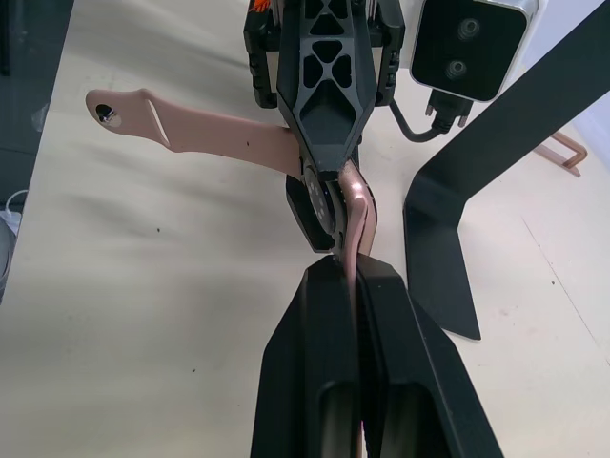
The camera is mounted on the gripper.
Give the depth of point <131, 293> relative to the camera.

14.9 centimetres.

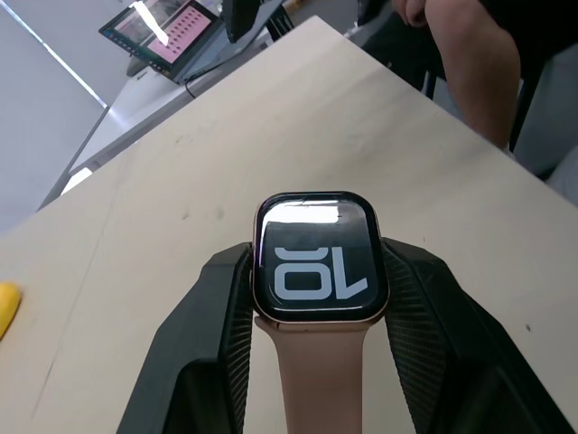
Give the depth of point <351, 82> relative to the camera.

36.6 centimetres.

